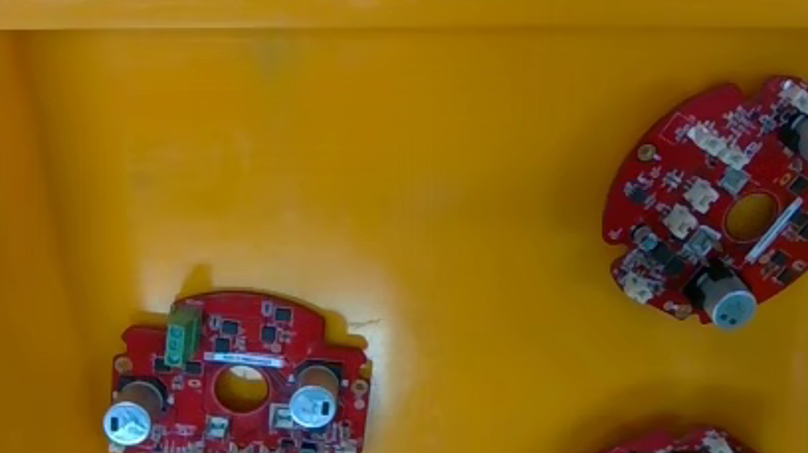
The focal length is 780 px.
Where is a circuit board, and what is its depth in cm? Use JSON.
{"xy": [272, 339], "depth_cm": 27.6}
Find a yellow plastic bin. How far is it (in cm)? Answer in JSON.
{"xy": [416, 48], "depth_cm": 24.5}
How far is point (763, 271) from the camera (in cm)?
27.5
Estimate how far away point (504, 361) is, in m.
0.288
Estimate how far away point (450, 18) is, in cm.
17.8
